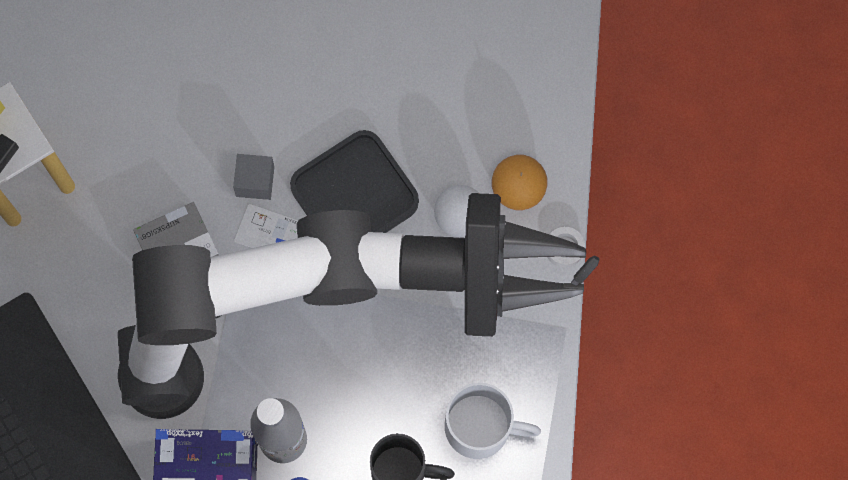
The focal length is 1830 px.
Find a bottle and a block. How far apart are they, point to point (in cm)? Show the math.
Bottle: pixel (278, 430), depth ≈ 210.3 cm
Block: pixel (253, 176), depth ≈ 231.9 cm
Offset in the image plane ≈ 30.3 cm
Depth offset = 231.9 - 210.3 = 21.6 cm
Straight-line distance = √(offset in the image plane² + depth offset²) = √(30.3² + 21.6²) = 37.2 cm
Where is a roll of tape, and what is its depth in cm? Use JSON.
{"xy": [574, 237], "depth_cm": 233.3}
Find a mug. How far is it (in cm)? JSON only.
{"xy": [403, 460], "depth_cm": 227.4}
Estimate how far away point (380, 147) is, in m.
2.363
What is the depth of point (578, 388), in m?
2.935
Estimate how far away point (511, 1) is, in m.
2.429
